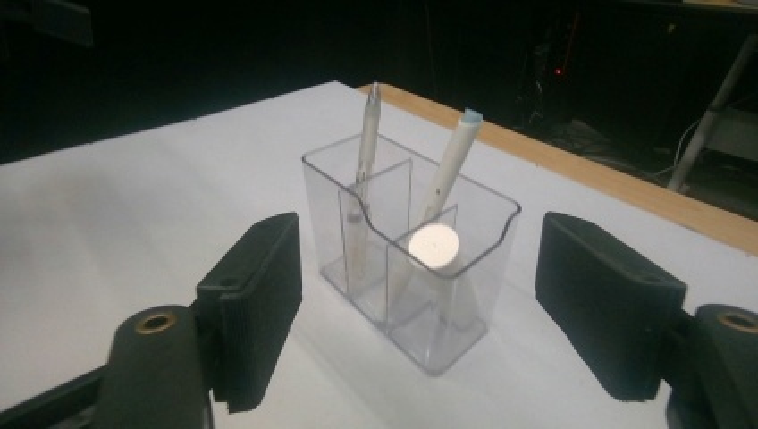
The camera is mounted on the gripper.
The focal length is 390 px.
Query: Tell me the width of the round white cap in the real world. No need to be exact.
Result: 1 inch.
